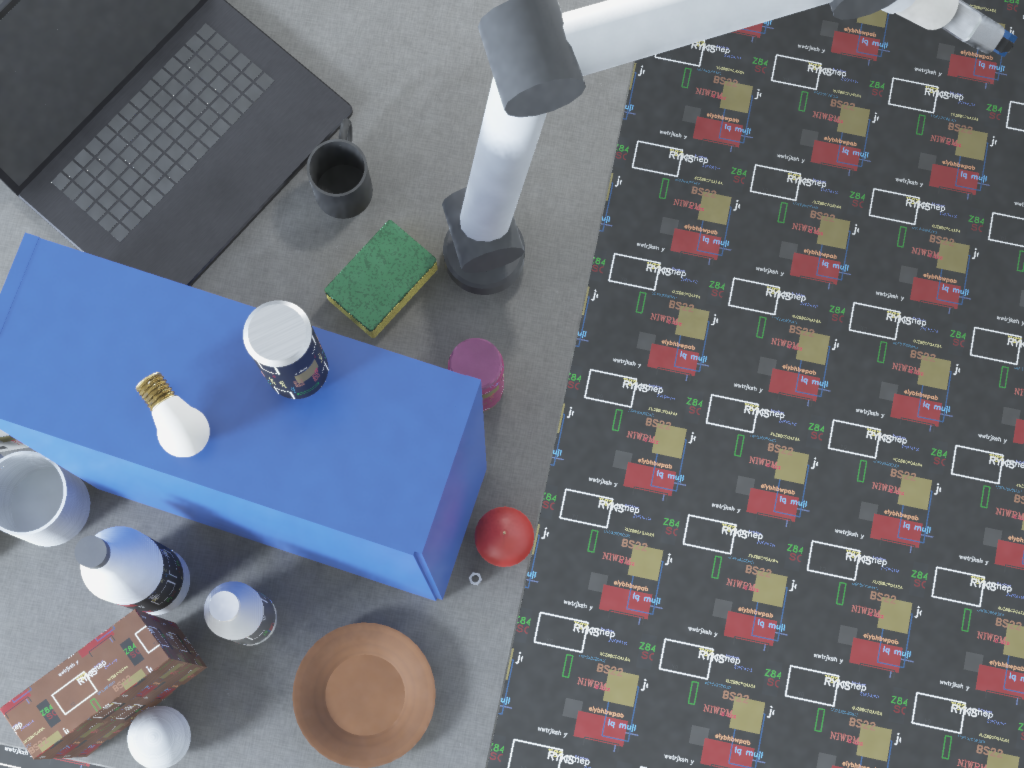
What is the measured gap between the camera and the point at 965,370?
270.7 cm

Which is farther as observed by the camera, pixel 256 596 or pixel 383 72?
pixel 383 72

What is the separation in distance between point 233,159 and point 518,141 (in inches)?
21.60

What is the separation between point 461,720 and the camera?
5.992ft

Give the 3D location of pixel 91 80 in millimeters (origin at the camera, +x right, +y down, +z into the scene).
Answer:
(-485, -350, 1922)

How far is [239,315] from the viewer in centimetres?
142.7

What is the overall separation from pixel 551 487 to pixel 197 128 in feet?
3.126

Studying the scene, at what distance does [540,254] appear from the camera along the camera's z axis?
1.937 meters

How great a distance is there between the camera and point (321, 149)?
6.184 feet

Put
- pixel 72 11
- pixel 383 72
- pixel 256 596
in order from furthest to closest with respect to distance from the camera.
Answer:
pixel 383 72, pixel 72 11, pixel 256 596

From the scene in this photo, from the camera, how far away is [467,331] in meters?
1.917

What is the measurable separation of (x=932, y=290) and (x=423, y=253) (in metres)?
1.153

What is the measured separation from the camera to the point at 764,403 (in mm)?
2694

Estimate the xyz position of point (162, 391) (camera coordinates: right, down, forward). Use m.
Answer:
(-0.290, 0.006, 1.381)

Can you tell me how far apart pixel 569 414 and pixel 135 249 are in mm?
952

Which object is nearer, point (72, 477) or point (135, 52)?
point (72, 477)

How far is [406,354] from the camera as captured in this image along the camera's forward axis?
1.911m
